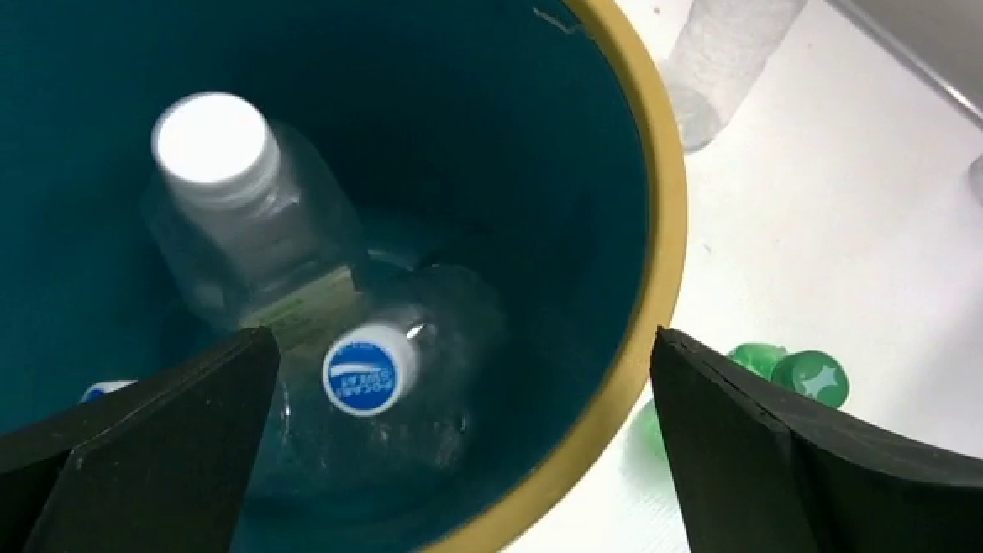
Measured from the fingertips, the bin at (657,194) is 8.1cm away.
